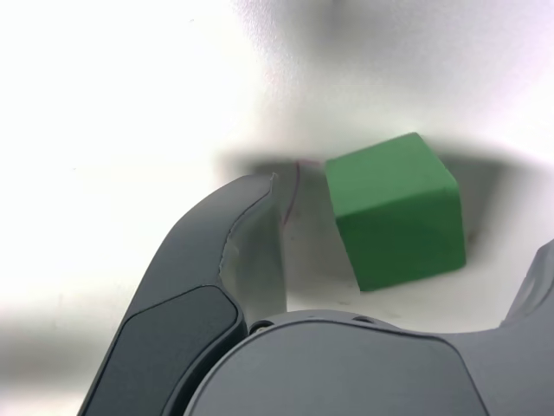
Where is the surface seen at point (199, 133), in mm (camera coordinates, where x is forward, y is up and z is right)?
(138, 30, -31)

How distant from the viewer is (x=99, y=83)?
0.127m

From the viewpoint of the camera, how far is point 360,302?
0.188 meters

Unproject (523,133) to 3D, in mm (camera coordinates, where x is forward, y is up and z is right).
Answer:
(134, 30, 99)

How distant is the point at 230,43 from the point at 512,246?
0.162m

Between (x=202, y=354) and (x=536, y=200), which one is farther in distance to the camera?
(x=536, y=200)

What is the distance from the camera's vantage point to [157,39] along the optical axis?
11.8 cm

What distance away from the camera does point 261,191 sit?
0.340 feet

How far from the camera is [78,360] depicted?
9.35 inches

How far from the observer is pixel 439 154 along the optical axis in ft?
0.458

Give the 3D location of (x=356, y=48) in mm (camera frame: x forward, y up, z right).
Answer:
(118, 56, 29)

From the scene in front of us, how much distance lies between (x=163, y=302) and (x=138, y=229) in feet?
0.341

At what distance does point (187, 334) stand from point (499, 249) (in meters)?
0.165

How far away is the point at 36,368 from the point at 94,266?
0.425 feet

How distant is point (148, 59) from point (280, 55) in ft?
0.157

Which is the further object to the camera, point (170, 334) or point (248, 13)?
point (248, 13)

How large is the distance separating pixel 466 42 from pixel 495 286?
13.2cm

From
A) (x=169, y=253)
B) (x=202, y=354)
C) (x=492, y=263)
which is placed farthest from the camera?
(x=492, y=263)

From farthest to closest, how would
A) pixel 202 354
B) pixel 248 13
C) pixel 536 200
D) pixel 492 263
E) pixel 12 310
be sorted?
pixel 12 310 > pixel 492 263 > pixel 536 200 > pixel 248 13 > pixel 202 354

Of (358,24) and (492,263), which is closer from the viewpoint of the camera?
(358,24)

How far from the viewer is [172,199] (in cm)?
15.7

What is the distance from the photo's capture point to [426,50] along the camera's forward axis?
11.8 centimetres

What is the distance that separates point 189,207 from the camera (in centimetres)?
15.9
